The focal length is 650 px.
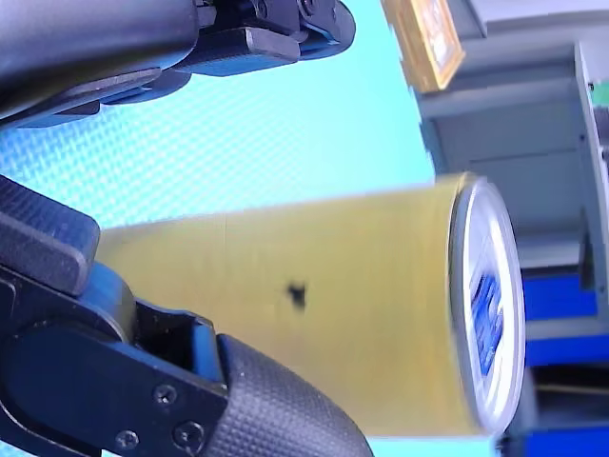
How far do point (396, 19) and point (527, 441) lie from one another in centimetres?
196.2

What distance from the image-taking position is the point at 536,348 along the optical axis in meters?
2.374

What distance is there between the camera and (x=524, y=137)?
2110 mm

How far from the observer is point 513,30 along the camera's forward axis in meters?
2.141

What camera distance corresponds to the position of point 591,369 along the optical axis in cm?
257.2

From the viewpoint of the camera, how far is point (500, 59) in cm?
212.5

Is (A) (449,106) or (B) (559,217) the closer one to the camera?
(A) (449,106)

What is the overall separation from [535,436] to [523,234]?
0.946 metres

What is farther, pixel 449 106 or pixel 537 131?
pixel 537 131

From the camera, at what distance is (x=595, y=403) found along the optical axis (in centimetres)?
247.7

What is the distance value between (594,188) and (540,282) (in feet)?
3.157

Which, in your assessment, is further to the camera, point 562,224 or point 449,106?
point 562,224

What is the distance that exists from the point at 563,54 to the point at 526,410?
156.2cm

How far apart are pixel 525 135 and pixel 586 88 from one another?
0.834 m

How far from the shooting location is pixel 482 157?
2.231 metres

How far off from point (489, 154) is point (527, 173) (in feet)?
0.531

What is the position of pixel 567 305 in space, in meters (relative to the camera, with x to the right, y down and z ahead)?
(1.169, 0.193, 2.250)

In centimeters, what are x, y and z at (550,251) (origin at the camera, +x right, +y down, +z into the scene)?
(106.6, -1.4, 221.7)

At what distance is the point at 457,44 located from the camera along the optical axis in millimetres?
1642

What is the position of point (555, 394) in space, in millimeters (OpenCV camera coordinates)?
(1315, 634, 2604)

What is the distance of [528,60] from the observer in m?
2.071
